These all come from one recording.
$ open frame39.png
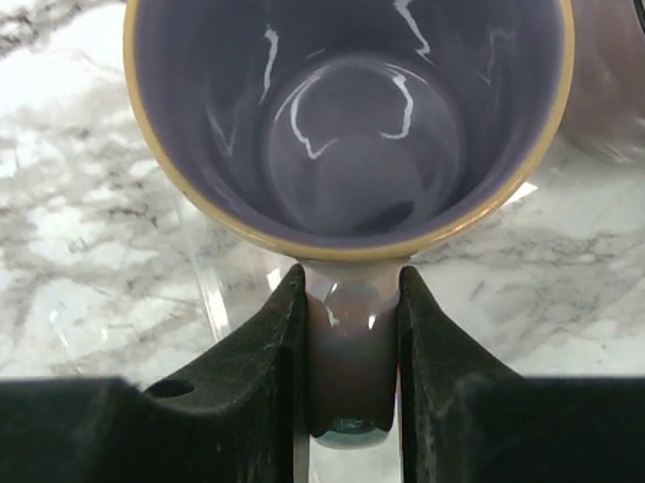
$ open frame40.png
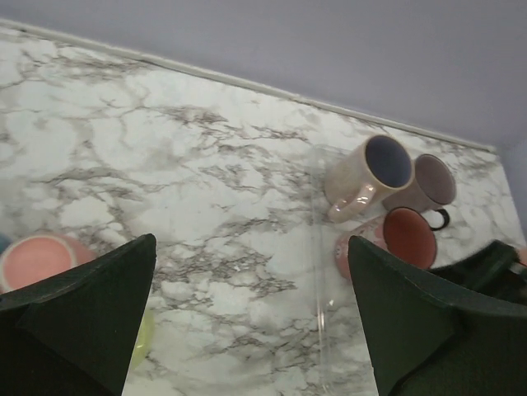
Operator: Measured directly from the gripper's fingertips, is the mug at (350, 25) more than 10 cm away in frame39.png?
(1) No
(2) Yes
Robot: 1
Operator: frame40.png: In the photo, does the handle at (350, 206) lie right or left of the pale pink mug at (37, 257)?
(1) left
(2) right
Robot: 2
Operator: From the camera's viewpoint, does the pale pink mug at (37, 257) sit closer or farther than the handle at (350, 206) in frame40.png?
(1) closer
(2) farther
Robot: 1
